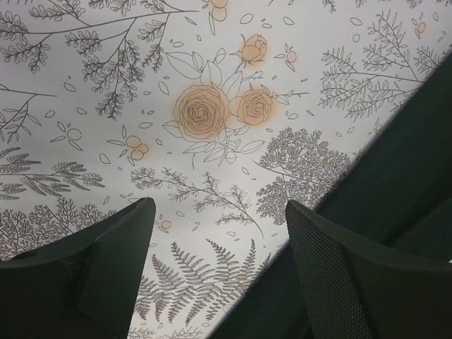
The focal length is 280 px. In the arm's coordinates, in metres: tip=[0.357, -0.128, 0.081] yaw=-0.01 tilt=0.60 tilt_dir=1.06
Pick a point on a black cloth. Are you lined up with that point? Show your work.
Black cloth: at (393, 199)
Going straight down, the gripper lands at: (191, 165)
Error right in the picture ≈ 0.195 m
Error up in the picture ≈ -0.050 m
Picture right, in the arm's axes = (cos(yaw), sin(yaw)) = (cos(-0.01), sin(-0.01)) = (1.000, -0.010)
Picture up, in the arm's axes = (-sin(yaw), cos(yaw)) = (0.010, 1.000)
Move = error right × picture right + error up × picture up = 0.195 × (1.000, -0.010) + (-0.050) × (0.010, 1.000) = (0.195, -0.052) m
New position = tip + move = (0.357, -0.128) + (0.195, -0.052) = (0.552, -0.180) m
Distance to move = √(0.195² + (-0.052)²) = 0.202 m
Lined up (within 0.02 m)? 0.202 ≥ 0.02, so no
